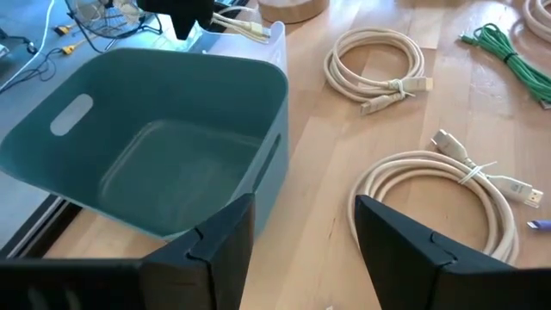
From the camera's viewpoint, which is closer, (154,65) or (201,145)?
(154,65)

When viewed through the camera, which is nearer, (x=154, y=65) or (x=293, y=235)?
(x=293, y=235)

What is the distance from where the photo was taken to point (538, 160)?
0.952 ft

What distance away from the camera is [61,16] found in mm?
2828

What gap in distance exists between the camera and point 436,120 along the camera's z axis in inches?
13.45

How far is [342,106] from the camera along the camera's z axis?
382 millimetres

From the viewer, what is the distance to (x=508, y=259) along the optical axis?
0.243m

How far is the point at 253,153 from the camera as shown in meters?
0.361

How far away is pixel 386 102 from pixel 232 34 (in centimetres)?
32.8

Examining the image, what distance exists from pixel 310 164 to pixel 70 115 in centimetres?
29.3

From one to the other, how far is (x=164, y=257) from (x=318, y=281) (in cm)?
23.2

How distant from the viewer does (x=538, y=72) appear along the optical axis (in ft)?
1.108

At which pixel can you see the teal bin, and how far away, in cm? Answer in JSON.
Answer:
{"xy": [147, 155], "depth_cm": 39.0}

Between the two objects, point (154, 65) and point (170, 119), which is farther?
point (170, 119)

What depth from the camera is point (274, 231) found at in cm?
29.8

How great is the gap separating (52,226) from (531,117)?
0.591m

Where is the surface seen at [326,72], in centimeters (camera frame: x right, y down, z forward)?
(7.1, -12.4, 40.7)

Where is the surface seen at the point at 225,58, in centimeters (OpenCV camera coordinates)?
(-5.5, -10.3, 28.9)
